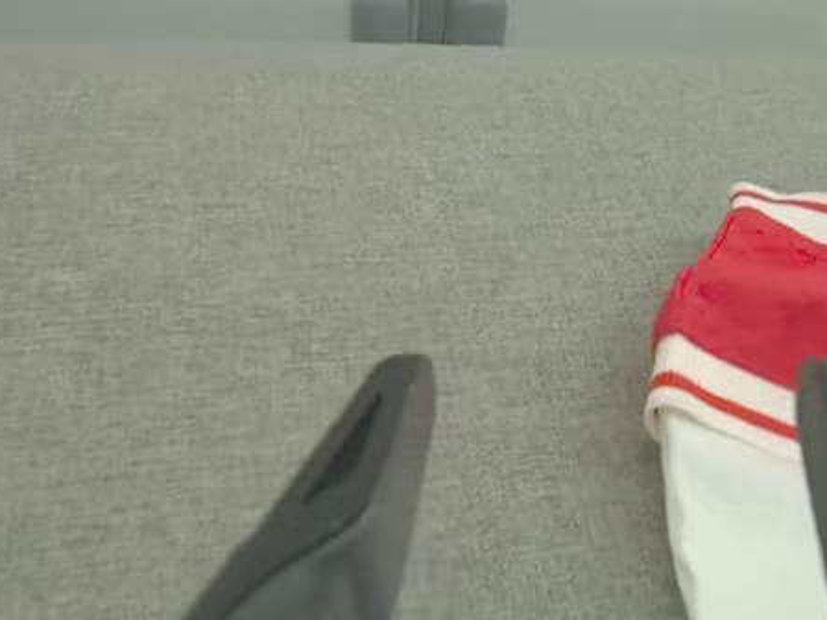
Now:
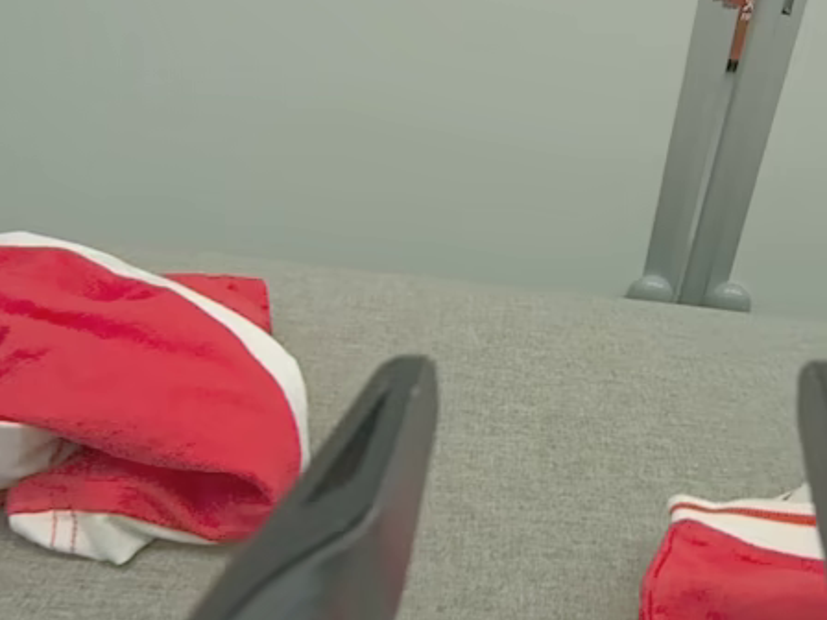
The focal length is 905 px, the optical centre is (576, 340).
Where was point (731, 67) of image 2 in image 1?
out of view
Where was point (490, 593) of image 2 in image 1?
out of view
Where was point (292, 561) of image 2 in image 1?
on the gripper
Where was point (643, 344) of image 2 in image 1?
[280, 129]
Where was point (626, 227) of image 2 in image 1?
out of view
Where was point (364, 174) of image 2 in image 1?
out of view
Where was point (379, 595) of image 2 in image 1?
on the gripper
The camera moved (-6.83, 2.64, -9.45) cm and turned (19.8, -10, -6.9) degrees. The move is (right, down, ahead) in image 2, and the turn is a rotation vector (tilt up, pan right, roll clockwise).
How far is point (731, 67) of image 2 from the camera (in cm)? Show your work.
Same point in image 1: out of view, so can't triangulate
Estimated depth ≈ 68.8 cm
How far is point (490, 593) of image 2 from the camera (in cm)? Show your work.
Same point in image 1: out of view, so can't triangulate
Estimated depth ≈ 25.0 cm
